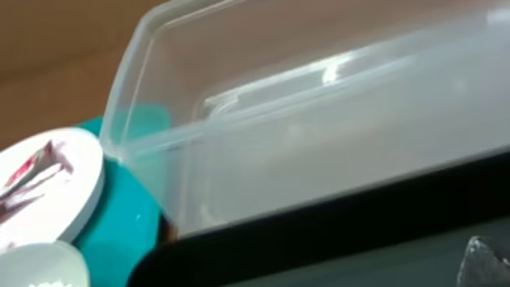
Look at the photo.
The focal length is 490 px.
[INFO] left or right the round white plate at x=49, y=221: left
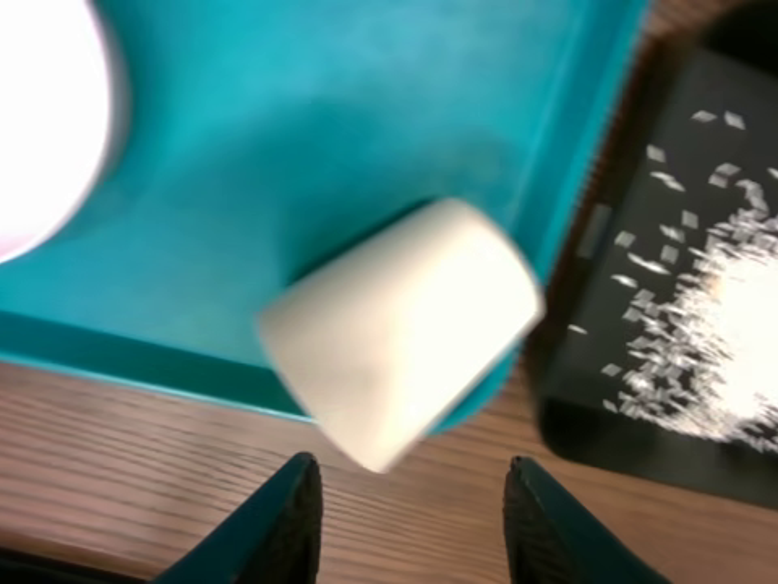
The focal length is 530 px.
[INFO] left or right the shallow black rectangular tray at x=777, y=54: right
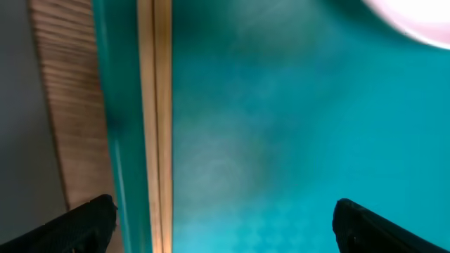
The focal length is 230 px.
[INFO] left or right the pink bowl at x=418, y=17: right
